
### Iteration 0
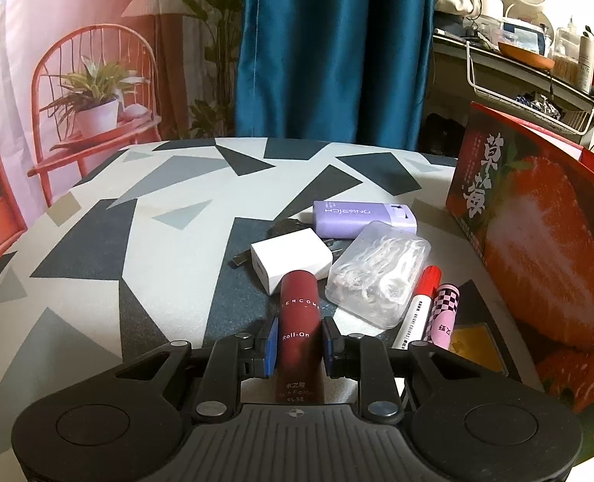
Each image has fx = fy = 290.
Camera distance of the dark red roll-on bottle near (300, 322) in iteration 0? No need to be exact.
about 14 cm
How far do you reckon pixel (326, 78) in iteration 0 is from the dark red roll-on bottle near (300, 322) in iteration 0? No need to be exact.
about 42 cm

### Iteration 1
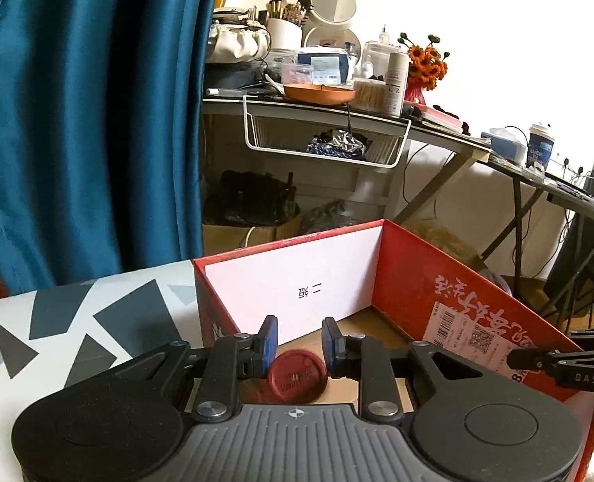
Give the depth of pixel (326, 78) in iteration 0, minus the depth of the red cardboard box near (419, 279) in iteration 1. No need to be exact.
12 cm
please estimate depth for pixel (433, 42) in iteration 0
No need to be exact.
about 53 cm

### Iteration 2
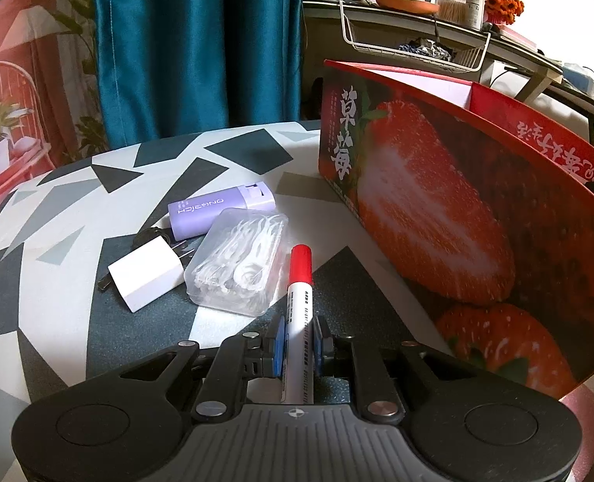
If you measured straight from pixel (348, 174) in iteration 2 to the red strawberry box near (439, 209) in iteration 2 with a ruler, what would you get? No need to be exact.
about 12 cm
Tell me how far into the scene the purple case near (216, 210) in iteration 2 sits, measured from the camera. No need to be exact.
about 23 cm
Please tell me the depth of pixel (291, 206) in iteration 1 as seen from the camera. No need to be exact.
about 102 cm
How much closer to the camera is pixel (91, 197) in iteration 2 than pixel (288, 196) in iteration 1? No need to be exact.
74 cm
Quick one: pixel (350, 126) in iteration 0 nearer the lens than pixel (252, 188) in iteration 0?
no
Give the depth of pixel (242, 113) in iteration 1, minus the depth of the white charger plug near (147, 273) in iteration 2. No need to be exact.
42 cm
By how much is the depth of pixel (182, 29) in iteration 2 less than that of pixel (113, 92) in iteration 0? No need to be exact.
32 cm
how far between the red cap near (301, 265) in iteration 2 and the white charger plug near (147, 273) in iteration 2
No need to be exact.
about 10 cm
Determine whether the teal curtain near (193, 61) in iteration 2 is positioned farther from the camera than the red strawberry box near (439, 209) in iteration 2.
yes
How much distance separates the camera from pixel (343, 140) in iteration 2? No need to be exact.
about 25 cm
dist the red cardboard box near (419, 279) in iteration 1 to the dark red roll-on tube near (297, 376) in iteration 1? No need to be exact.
about 24 cm
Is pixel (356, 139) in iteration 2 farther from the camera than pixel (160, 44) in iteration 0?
no
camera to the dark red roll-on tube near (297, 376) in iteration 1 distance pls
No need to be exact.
about 11 cm
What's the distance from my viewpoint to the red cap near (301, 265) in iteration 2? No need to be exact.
about 18 cm
